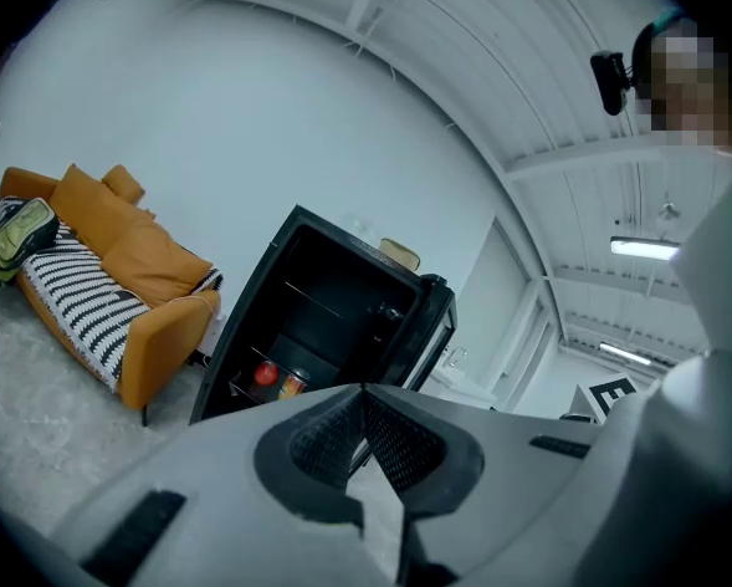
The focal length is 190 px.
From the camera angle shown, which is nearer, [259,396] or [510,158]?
[259,396]

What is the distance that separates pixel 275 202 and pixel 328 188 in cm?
32.3

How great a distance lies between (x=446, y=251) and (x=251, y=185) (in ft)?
4.746

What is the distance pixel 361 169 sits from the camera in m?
1.073

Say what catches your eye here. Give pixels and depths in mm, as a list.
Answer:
- fridge (322, 326): 656 mm

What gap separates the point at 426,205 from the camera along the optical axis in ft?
4.280

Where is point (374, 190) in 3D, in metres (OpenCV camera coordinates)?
(0.059, -0.669, 1.133)

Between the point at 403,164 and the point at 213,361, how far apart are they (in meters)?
1.498

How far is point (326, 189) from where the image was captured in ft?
3.346

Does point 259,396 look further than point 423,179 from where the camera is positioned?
No

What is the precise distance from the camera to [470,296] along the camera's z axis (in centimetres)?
189.0

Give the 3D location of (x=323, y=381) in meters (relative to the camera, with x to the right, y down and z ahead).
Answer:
(-0.158, 0.331, 0.657)

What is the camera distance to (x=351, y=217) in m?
0.956

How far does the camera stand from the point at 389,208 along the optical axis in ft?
3.908

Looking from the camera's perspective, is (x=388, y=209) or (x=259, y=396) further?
(x=388, y=209)

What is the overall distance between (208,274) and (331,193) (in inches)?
32.85

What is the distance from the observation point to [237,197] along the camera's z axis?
84.2 centimetres

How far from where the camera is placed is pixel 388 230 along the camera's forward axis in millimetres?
1216
